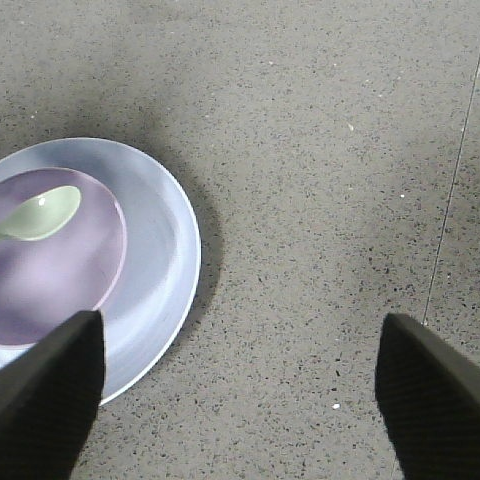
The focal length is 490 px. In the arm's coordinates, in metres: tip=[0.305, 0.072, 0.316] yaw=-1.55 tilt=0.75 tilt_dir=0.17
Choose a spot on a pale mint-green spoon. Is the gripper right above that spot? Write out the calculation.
Pale mint-green spoon: at (41, 215)
Where the gripper would land: (282, 395)
Gap right in the picture ≈ -0.161 m
Gap up in the picture ≈ 0.112 m
Picture right, in the arm's axes = (cos(yaw), sin(yaw)) = (cos(-1.55), sin(-1.55)) = (0.021, -1.000)
Picture up, in the arm's axes = (-sin(yaw), cos(yaw)) = (1.000, 0.021)
Move = gap right · picture right + gap up · picture up = -0.161 · (0.021, -1.000) + 0.112 · (1.000, 0.021) = (0.109, 0.163) m
Target = tip + move = (0.305, 0.072) + (0.109, 0.163) = (0.414, 0.235) m
Length of the move = √(0.109² + 0.163²) = 0.196 m
Lined up (within 0.02 m)? 0.196 ≥ 0.02, so no
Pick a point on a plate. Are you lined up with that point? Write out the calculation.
Plate: at (146, 309)
Where the gripper would land: (282, 395)
Gap right in the picture ≈ -0.101 m
Gap up in the picture ≈ 0.060 m
Picture right, in the arm's axes = (cos(yaw), sin(yaw)) = (cos(-1.55), sin(-1.55)) = (0.021, -1.000)
Picture up, in the arm's axes = (-sin(yaw), cos(yaw)) = (1.000, 0.021)
Move = gap right · picture right + gap up · picture up = -0.101 · (0.021, -1.000) + 0.060 · (1.000, 0.021) = (0.058, 0.102) m
Target = tip + move = (0.305, 0.072) + (0.058, 0.102) = (0.363, 0.174) m
Length of the move = √(0.058² + 0.102²) = 0.117 m
Lined up (within 0.02 m)? 0.117 ≥ 0.02, so no
